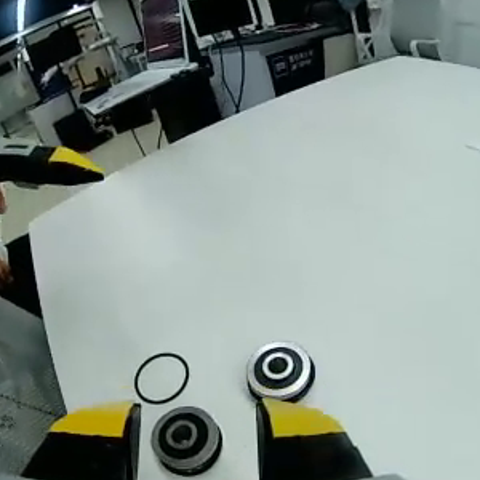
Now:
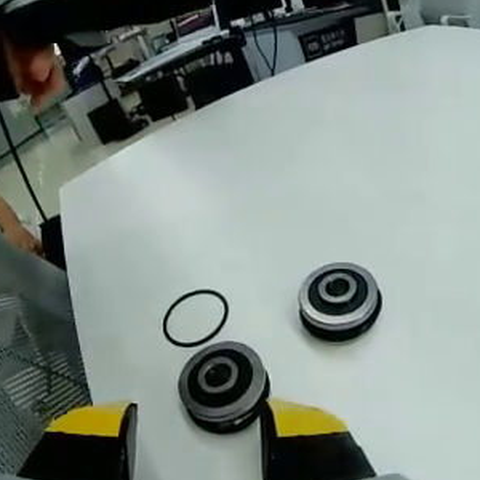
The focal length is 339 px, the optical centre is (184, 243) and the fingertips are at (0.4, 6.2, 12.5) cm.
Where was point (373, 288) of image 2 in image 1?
[308, 366]
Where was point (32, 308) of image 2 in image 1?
[12, 351]
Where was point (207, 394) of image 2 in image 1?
[173, 449]
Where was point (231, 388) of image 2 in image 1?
[192, 445]
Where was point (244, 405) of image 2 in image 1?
[203, 457]
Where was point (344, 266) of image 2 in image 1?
[285, 345]
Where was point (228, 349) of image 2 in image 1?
[188, 413]
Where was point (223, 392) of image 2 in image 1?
[186, 448]
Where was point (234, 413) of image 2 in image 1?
[197, 463]
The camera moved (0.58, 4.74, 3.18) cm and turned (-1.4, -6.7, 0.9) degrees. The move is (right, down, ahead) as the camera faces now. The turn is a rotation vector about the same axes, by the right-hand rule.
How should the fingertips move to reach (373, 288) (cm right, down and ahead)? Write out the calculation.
Match in image 1: (308, 366)
Lens distortion: too large to triangulate
Depth by eye ≈ 14.6 cm
Right of the camera ≈ 9.2 cm
Down from the camera ≈ 2.2 cm
From the fingertips = (right, down, depth) - fingertips = (9.2, 2.2, 14.6) - (0.4, 6.2, 12.5) = (8.8, -4.0, 2.1) cm
If I closed now, would that point be between the fingertips? no
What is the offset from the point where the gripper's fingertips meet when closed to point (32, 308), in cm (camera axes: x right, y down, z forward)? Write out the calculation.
Match in image 1: (12, 351)
Lens distortion: too large to triangulate
Depth by eye ≈ 26.7 cm
Right of the camera ≈ -13.0 cm
Down from the camera ≈ 5.5 cm
From the fingertips = (right, down, depth) - fingertips = (-13.0, 5.5, 26.7) - (0.4, 6.2, 12.5) = (-13.4, -0.7, 14.2) cm
If I closed now, would that point be between the fingertips? no
